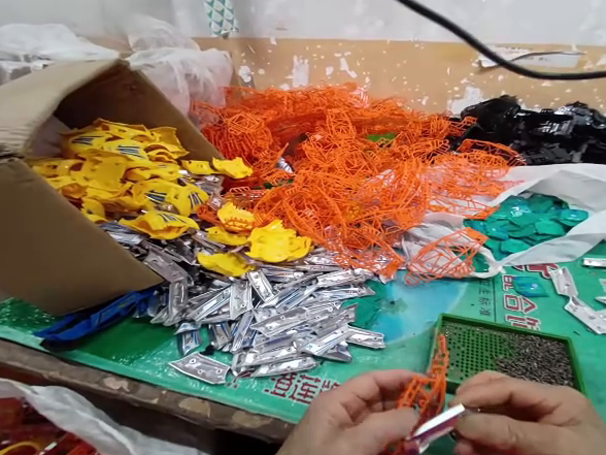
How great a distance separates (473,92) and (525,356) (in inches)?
31.05

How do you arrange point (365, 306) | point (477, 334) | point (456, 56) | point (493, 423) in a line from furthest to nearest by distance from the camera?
point (456, 56) → point (365, 306) → point (477, 334) → point (493, 423)

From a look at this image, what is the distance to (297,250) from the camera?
1.487 ft

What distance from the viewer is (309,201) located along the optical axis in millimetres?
521

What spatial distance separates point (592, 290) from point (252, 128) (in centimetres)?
65.3

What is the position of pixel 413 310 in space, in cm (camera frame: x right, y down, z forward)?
(13.9, 13.7, 39.9)

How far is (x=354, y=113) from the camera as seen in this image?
2.352 ft

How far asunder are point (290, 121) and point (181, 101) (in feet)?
0.693

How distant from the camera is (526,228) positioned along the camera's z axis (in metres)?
0.474

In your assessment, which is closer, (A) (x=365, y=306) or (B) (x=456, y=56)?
(A) (x=365, y=306)

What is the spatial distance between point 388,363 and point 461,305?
0.437ft

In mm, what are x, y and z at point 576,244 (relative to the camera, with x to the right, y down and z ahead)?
(403, 36, 421)

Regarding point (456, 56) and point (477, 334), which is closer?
point (477, 334)

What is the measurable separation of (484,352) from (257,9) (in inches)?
40.97

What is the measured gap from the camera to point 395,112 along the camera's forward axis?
0.734 m

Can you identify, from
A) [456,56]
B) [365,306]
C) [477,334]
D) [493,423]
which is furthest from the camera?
[456,56]

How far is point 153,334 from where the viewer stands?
0.422 m

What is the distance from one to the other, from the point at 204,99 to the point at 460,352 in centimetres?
73.6

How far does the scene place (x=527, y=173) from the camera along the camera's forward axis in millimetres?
519

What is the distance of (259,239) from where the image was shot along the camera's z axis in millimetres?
464

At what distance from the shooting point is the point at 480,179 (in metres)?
0.528

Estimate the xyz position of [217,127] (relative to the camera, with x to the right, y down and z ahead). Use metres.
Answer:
(-0.170, -0.278, 0.709)

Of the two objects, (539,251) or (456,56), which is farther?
(456,56)
